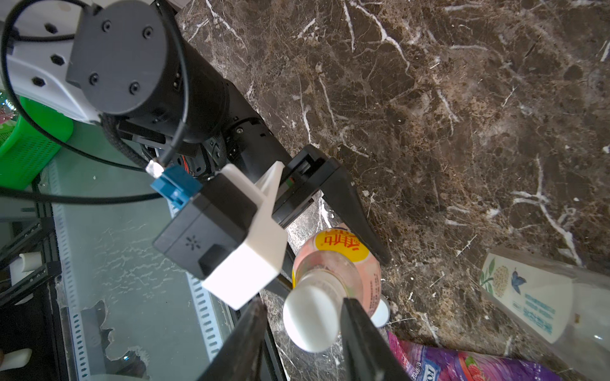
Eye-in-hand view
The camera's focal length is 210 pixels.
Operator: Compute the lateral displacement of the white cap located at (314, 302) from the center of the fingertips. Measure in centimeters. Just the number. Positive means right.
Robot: 0.4
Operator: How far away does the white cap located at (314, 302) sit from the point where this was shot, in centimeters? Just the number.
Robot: 10.3
